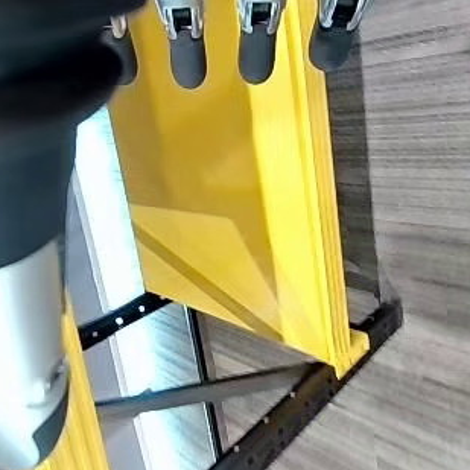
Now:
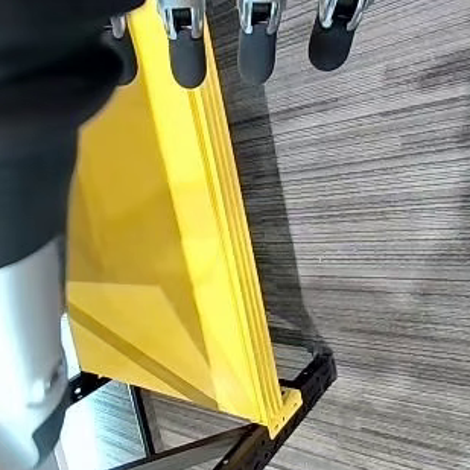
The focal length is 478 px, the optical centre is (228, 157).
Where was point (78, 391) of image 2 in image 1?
[142, 309]
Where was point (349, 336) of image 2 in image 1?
[422, 286]
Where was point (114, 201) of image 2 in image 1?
[189, 128]
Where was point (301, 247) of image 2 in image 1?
[381, 191]
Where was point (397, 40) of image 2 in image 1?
out of view
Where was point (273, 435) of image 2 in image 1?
[339, 375]
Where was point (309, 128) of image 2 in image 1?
[406, 61]
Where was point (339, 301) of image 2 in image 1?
[417, 250]
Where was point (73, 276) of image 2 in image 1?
[140, 202]
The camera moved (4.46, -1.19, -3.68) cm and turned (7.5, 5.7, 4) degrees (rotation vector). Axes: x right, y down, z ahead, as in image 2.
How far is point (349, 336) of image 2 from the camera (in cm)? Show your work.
In image 1: (422, 286)
Lens distortion: small
With the camera's turn undone = (422, 286) rotated by (-7.5, -5.7, -4) degrees = (386, 337)
Parallax in x = 386 - 349 = 37 px
Pixels from centre = 386 - 228 = 158 px
Depth = (focal length * move right - pixels from centre * move ahead) / parallax = (478 * 4.46 - 158 * (-3.68)) / 37 = (2131.88 - (-581.44)) / 37 = 2713.32 / 37 = 73.3 cm
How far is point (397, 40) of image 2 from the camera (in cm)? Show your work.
In image 1: out of view, so can't triangulate
Depth ~ 60.9 cm
